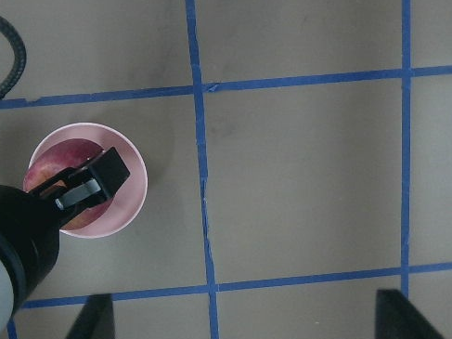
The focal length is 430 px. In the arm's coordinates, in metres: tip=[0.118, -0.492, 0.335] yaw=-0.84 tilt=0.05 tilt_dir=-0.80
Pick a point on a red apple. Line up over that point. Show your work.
Red apple: pixel (72, 151)
Going straight down, the gripper lands at: (209, 166)
Offset right in the picture ≈ -0.135 m
Offset up in the picture ≈ 0.028 m
Picture right, in the arm's axes = (cos(yaw), sin(yaw)) = (cos(-0.84), sin(-0.84)) = (0.667, -0.745)
Picture up, in the arm's axes = (-sin(yaw), cos(yaw)) = (0.745, 0.667)
Move = offset right × picture right + offset up × picture up = -0.135 × (0.667, -0.745) + 0.028 × (0.745, 0.667) = (-0.069, 0.119) m
Target = tip + move = (0.118, -0.492) + (-0.069, 0.119) = (0.049, -0.373) m
Length of the move = √((-0.069)² + 0.119²) = 0.138 m
Lined up before the move (within 0.02 m)? 0.138 ≥ 0.02, so no
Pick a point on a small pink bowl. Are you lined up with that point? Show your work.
Small pink bowl: pixel (128, 201)
Going straight down, the gripper lands at: (209, 166)
Offset right in the picture ≈ -0.090 m
Offset up in the picture ≈ -0.033 m
Picture right, in the arm's axes = (cos(yaw), sin(yaw)) = (cos(-0.84), sin(-0.84)) = (0.667, -0.745)
Picture up, in the arm's axes = (-sin(yaw), cos(yaw)) = (0.745, 0.667)
Move = offset right × picture right + offset up × picture up = -0.090 × (0.667, -0.745) + (-0.033) × (0.745, 0.667) = (-0.085, 0.045) m
Target = tip + move = (0.118, -0.492) + (-0.085, 0.045) = (0.033, -0.447) m
Length of the move = √((-0.085)² + 0.045²) = 0.096 m
Lined up (within 0.02 m)? 0.096 ≥ 0.02, so no
